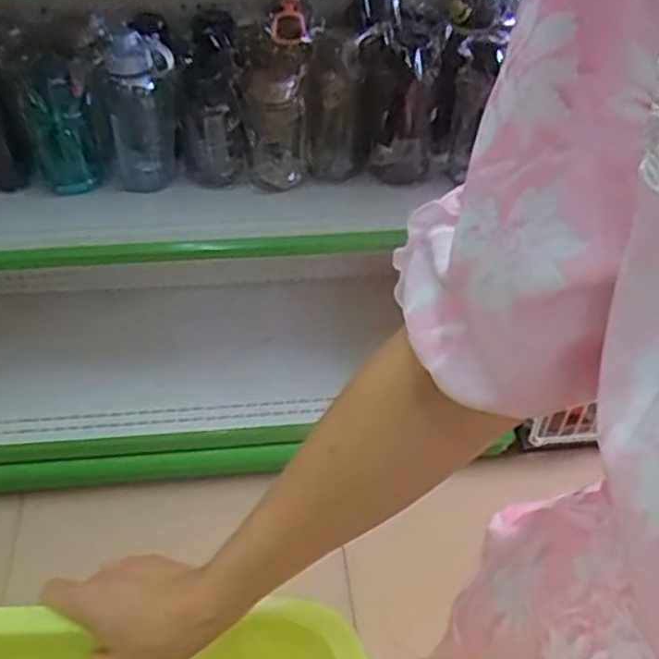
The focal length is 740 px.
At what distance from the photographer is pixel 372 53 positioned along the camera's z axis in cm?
108.0

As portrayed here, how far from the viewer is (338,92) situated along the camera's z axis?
1138 millimetres

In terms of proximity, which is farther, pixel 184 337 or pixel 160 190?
pixel 184 337

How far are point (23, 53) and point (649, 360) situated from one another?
1.210 meters

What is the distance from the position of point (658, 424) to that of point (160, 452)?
124.3cm

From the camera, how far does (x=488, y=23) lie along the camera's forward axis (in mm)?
1101

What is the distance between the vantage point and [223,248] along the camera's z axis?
115.5 centimetres

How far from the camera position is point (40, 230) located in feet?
3.900

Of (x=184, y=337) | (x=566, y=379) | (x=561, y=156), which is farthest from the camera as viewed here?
(x=184, y=337)

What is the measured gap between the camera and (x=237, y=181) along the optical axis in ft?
4.040

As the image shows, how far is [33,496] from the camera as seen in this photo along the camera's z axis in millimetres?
1408

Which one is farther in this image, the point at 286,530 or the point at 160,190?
the point at 160,190

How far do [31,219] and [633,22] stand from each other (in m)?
1.146

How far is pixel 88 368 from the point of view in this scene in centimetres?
147.5

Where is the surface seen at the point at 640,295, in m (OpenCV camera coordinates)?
(0.097, -0.011, 0.233)

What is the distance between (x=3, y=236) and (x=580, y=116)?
43.97 inches

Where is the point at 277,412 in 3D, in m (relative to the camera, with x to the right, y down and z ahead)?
(-0.098, 0.157, 1.395)

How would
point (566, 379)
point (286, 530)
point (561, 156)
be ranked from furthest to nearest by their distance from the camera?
point (286, 530) → point (566, 379) → point (561, 156)

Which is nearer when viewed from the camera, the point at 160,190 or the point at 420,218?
the point at 420,218

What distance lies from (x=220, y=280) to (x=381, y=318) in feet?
1.215

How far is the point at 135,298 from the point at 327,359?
455 millimetres

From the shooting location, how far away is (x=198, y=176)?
121.1 centimetres

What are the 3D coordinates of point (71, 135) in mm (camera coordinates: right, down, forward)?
(-412, -310, 1159)
